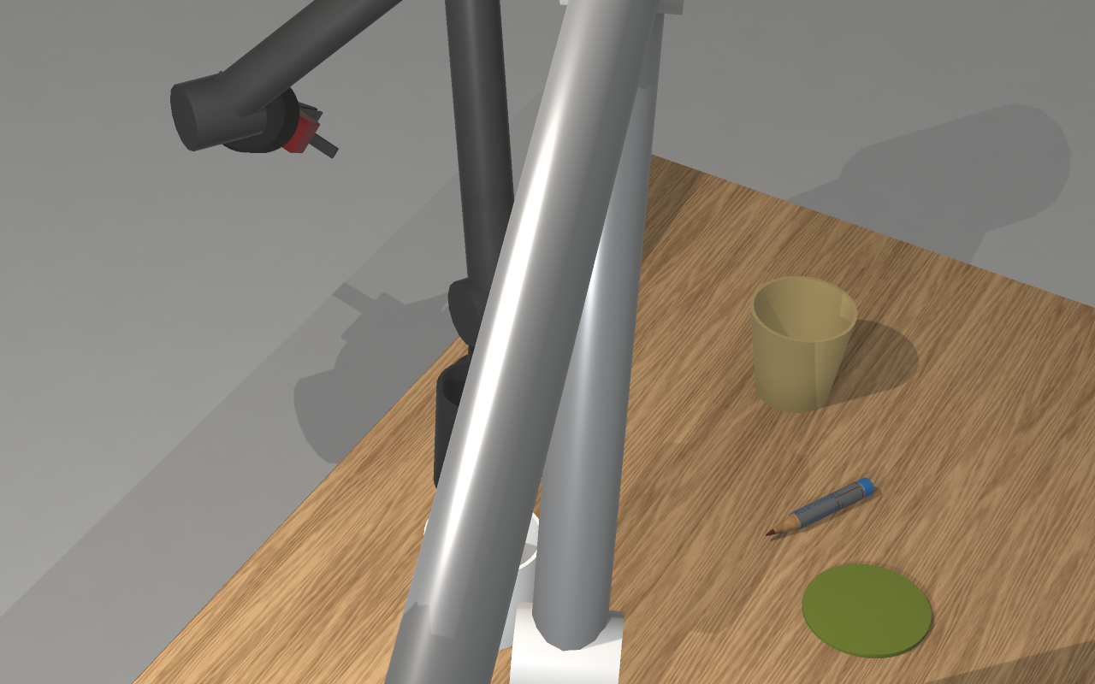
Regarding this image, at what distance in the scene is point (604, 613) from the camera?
1738 mm

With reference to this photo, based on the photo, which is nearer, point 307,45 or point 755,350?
point 307,45

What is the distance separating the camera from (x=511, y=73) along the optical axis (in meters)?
3.732

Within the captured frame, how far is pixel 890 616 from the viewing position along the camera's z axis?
1.994m

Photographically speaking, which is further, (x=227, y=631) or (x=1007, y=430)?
(x=1007, y=430)

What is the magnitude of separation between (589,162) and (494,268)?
64.3 cm

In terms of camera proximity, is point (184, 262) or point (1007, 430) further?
point (184, 262)

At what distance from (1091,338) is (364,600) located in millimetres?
716

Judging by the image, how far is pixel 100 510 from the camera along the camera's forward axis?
2976 millimetres

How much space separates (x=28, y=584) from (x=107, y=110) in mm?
939

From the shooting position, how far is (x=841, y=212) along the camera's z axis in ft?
11.509

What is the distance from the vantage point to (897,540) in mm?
2067

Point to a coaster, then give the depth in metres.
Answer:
[866, 610], 1.998 metres

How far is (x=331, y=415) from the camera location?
10.257ft

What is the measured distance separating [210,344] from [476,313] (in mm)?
1207

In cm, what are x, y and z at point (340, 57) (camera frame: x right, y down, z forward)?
(-29.9, -41.0, 374.2)

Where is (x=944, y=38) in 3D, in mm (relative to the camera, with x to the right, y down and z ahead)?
(592, -452, 3868)

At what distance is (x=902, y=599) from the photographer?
2.009m
